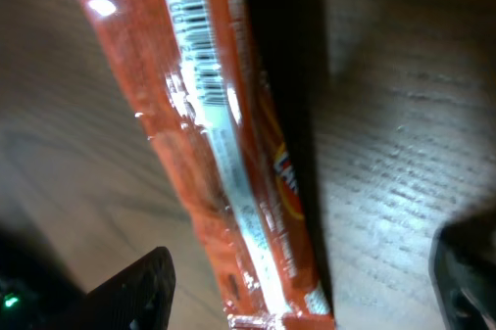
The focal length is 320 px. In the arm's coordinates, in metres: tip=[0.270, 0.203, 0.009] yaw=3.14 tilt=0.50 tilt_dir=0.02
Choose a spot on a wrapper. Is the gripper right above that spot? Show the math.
Wrapper: pixel (169, 22)
Where the gripper would land: (314, 242)
Gap right in the picture ≈ -0.024 m
Gap up in the picture ≈ 0.069 m
Picture right, in the arm's axes = (cos(yaw), sin(yaw)) = (cos(3.14), sin(3.14)) = (-1.000, 0.002)
Picture up, in the arm's axes = (-sin(yaw), cos(yaw)) = (-0.002, -1.000)
Move = gap right × picture right + gap up × picture up = -0.024 × (-1.000, 0.002) + 0.069 × (-0.002, -1.000) = (0.024, -0.069) m
Goal = tip + move = (0.270, 0.203) + (0.024, -0.069) = (0.294, 0.134) m
Distance to move = √(0.024² + (-0.069)²) = 0.073 m
Lined up (within 0.02 m)? 0.073 ≥ 0.02, so no
